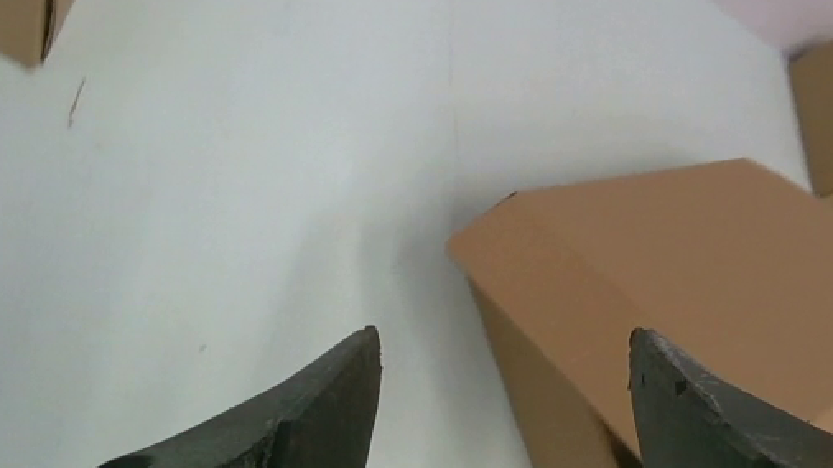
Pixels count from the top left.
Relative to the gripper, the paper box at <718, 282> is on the right.
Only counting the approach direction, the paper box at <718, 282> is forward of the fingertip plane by 5.2 inches.
